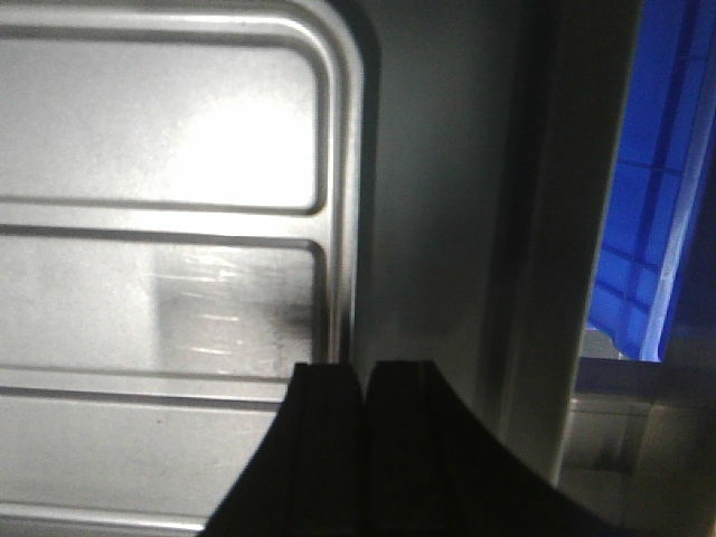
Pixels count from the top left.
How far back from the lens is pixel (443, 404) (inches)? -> I'd estimate 3.8 inches.
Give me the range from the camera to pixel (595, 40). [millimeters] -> Depth: 116 millimeters.
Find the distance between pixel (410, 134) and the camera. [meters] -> Depth: 0.132 meters.
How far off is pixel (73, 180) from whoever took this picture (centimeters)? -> I'd estimate 13.6 centimeters.
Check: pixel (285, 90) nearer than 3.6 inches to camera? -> no
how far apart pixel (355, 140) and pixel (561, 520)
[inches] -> Around 3.3 inches, point to point.
